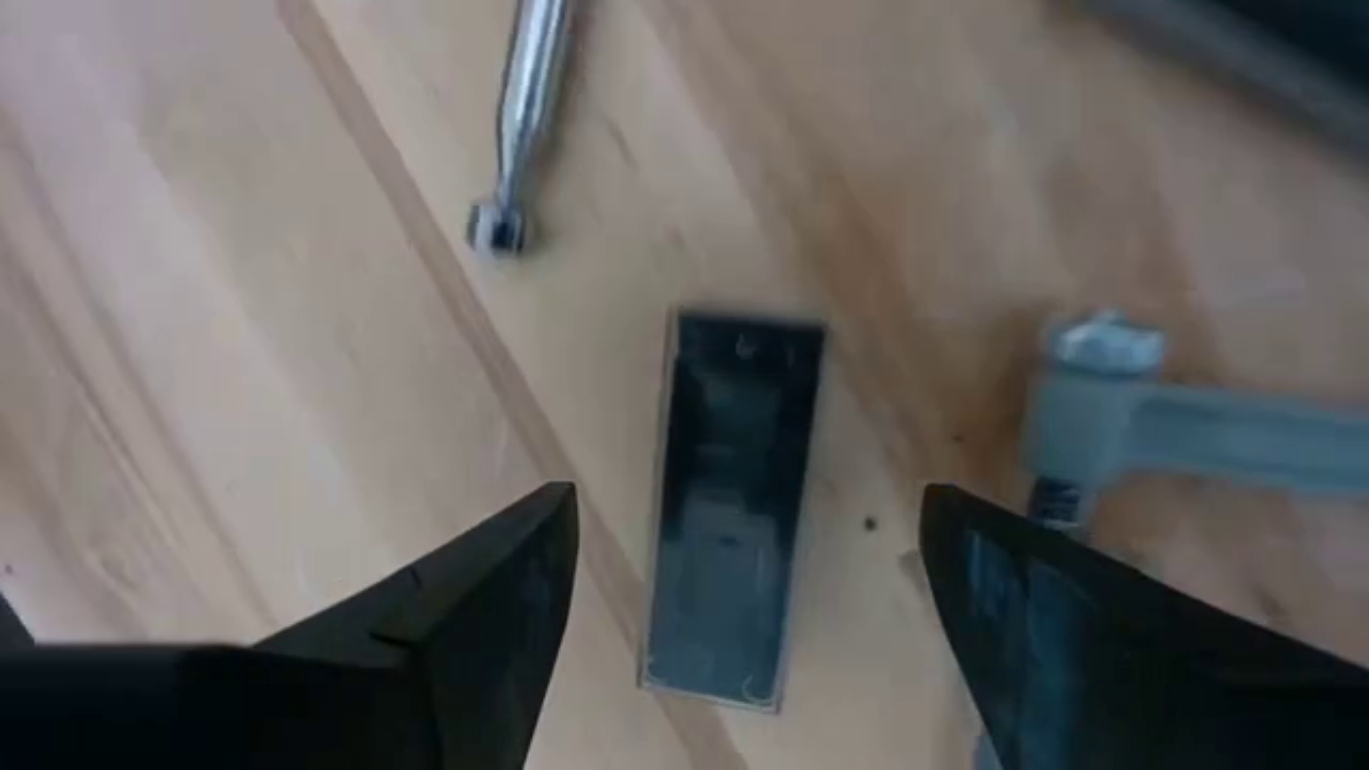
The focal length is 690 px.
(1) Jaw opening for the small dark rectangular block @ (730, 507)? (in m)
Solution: 0.023
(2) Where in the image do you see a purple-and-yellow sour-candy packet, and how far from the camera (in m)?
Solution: Not in frame.
